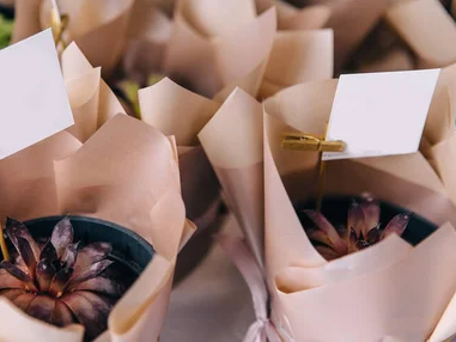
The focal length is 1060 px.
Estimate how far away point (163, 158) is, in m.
0.400
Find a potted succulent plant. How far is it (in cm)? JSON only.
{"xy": [64, 269], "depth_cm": 38.5}
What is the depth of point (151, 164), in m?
0.404
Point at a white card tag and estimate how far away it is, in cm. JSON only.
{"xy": [13, 97], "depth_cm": 37.9}
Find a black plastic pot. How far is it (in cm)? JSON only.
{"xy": [83, 232], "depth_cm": 41.2}
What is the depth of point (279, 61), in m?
0.474
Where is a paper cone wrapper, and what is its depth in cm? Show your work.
Pixel: (192, 162)
Edges: (168, 78), (206, 252)
Span in pixels = √((206 - 168)² + (252 - 78)²) = 178 px
Real span ≈ 7.1 cm
Depth = focal length × real span / span in pixels = 1060 × 7.1 / 178 = 42.3 cm
